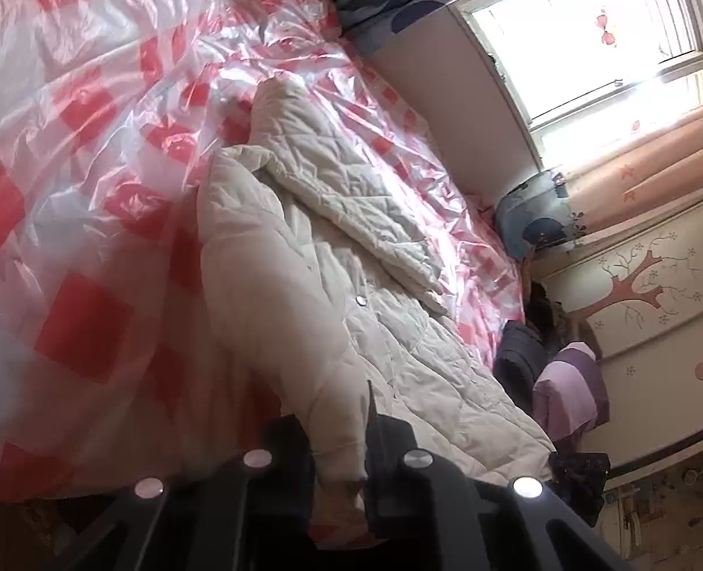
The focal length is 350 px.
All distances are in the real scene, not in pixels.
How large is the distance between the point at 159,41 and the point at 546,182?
153.7cm

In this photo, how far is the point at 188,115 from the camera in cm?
32.5

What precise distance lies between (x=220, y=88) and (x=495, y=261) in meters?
1.131

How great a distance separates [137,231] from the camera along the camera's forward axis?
0.681 ft

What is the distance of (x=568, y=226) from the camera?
1486 mm

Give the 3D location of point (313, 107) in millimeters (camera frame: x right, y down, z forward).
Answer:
(-51, -253, 457)

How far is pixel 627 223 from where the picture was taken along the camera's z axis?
1483mm

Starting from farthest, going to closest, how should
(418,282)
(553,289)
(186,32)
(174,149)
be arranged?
(553,289) → (418,282) → (186,32) → (174,149)

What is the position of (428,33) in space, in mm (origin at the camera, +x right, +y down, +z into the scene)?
(275, -878, 981)

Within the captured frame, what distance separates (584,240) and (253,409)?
1969mm

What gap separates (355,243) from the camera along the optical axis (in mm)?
483

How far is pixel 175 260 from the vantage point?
226 mm

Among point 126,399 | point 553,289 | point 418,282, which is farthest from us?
point 553,289

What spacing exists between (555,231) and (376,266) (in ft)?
4.652

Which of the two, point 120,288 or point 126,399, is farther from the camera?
point 120,288

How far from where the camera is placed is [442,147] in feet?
4.457

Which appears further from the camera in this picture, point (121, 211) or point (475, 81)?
point (475, 81)

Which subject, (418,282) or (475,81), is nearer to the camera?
(418,282)

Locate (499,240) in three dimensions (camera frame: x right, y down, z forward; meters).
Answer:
(0.655, -0.202, 1.469)

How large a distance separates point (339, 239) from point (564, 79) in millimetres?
1556

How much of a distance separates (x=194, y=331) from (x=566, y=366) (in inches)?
39.41

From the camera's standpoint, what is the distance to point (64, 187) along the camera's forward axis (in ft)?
0.515

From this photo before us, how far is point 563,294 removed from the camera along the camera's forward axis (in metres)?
1.840
